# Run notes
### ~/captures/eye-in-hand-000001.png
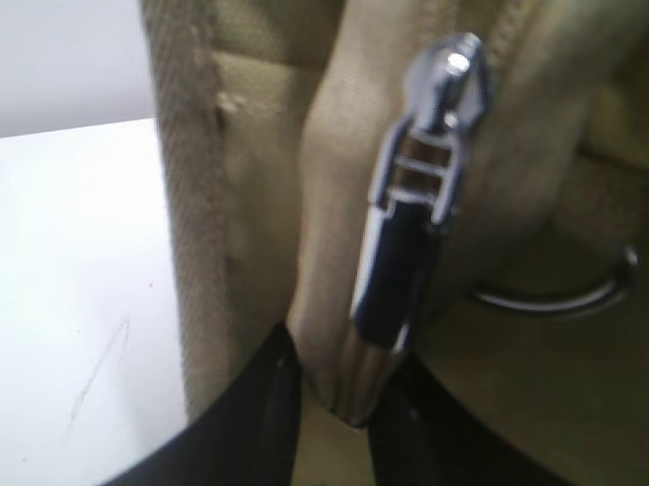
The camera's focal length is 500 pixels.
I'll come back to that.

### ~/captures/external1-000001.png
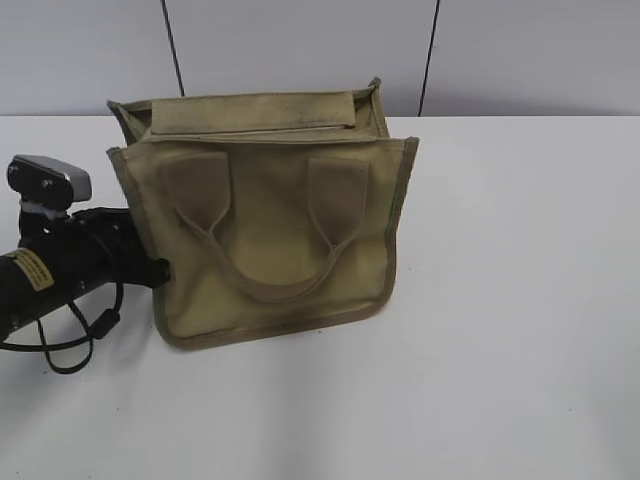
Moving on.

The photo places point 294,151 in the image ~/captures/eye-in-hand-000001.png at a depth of 3.4 inches.
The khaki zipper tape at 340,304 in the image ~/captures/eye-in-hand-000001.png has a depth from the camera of 3.3 inches.
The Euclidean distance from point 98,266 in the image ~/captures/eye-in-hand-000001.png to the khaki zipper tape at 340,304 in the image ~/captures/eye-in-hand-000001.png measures 7.9 inches.
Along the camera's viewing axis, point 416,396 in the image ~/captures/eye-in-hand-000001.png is 3.3 inches out.
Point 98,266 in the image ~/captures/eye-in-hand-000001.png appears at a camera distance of 9.8 inches.
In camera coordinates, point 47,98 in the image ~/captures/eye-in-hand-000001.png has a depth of 15.0 inches.
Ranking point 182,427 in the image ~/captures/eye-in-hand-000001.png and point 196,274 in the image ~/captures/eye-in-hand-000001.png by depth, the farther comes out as point 182,427 in the image ~/captures/eye-in-hand-000001.png.
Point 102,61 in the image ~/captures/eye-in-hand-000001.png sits 15.4 inches from the camera.
